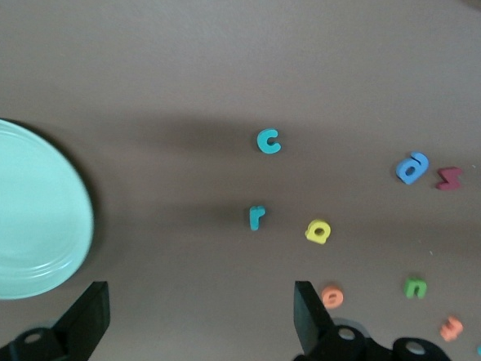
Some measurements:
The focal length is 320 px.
Query: what correction lines the end effector up with the green plate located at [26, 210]? horizontal and vertical
Result: 7.7 in to the left, 0.1 in up
